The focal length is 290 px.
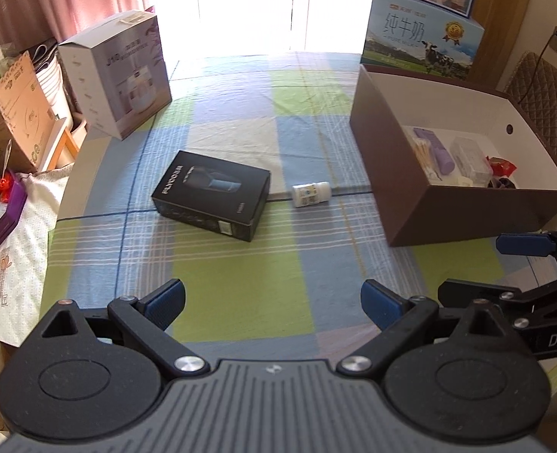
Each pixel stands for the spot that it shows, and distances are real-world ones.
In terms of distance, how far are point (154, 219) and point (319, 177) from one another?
0.755ft

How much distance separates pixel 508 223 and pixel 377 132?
9.31 inches

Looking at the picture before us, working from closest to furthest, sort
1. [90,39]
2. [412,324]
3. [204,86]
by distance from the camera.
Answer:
[412,324], [90,39], [204,86]

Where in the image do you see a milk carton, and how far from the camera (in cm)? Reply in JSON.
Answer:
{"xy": [420, 46], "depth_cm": 49.9}

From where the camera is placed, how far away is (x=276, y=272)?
12.37 inches

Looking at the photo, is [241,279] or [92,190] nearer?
[241,279]

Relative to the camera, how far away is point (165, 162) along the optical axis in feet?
1.290

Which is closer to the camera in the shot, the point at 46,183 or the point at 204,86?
the point at 204,86

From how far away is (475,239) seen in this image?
34.4 cm

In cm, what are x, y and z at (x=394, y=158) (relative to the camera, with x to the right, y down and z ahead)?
(13.3, -7.7, 29.9)

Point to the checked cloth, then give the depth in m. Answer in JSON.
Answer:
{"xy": [241, 283], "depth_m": 0.305}

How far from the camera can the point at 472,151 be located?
0.404m

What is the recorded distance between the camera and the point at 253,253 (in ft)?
1.070

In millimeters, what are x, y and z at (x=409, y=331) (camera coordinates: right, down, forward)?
(39, 32, 75)

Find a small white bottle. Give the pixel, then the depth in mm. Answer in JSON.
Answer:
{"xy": [311, 194], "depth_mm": 350}

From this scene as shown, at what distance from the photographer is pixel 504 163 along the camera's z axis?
1.245 ft

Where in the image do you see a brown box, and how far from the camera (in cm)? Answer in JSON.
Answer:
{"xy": [401, 184], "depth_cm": 29.1}

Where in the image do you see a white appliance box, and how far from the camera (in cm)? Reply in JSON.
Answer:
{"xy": [117, 85], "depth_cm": 34.3}

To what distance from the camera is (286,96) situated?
0.495 meters

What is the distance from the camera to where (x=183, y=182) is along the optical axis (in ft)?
1.047

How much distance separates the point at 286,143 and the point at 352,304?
0.257 meters

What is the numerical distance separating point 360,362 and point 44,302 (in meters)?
0.382

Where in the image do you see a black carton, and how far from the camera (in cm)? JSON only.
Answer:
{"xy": [211, 195], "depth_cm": 31.2}
